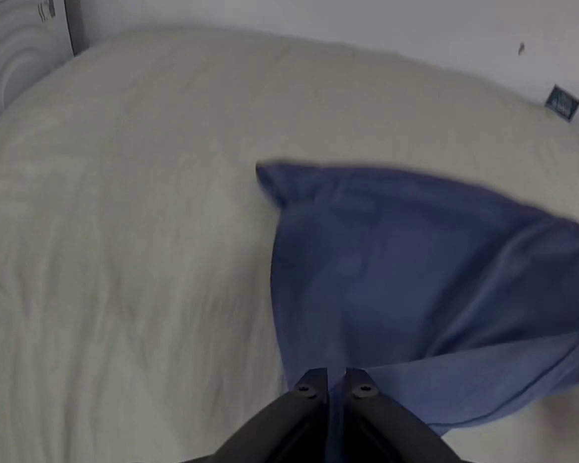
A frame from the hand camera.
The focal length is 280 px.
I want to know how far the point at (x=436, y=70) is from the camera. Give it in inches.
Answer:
Roughly 26.4 inches.
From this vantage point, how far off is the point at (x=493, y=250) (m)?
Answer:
Depth: 0.247 meters.
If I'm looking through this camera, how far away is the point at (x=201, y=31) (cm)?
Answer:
The camera is 69.6 centimeters from the point at (x=201, y=31).
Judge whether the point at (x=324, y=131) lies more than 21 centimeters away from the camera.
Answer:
Yes
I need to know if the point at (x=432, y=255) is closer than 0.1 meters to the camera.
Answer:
No
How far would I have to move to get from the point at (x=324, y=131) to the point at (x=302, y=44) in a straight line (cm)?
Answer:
Best guess: 46.6 centimeters.
